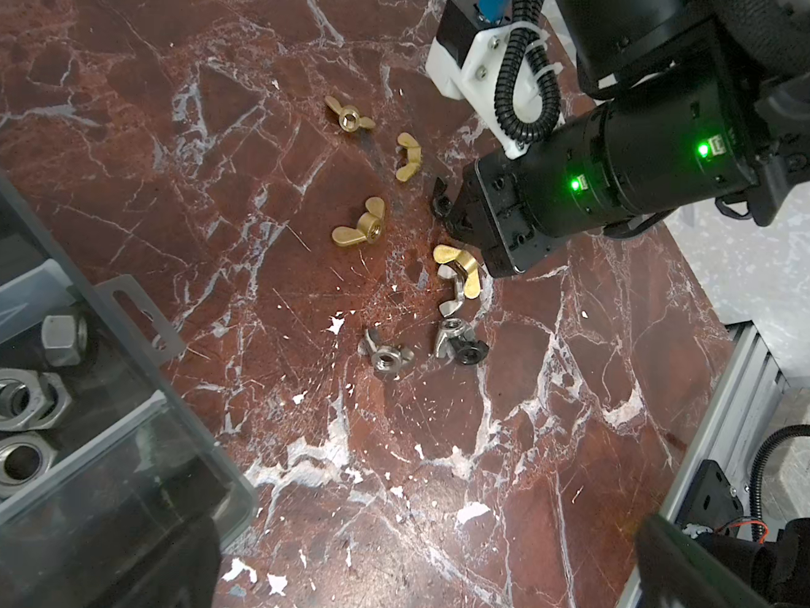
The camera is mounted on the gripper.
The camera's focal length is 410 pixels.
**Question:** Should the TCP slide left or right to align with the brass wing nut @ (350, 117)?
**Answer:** left

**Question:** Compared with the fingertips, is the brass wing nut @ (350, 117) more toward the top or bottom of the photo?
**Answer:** top

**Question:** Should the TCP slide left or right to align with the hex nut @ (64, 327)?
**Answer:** left

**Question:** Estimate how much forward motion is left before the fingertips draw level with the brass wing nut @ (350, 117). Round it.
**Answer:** 27 centimetres

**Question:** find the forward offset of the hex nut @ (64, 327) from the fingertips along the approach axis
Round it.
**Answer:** 10 centimetres

